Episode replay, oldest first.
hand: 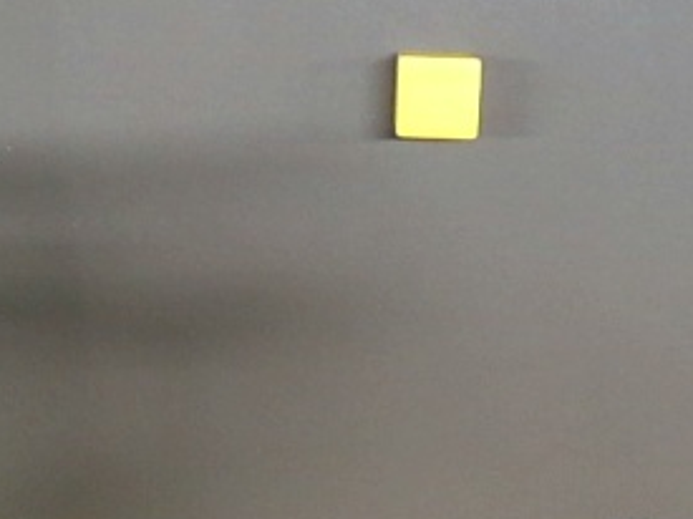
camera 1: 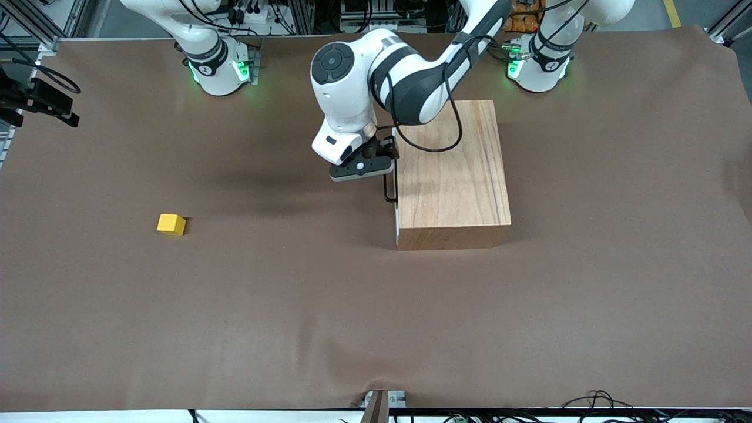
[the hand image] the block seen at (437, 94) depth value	0.608 m
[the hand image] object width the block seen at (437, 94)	0.055 m
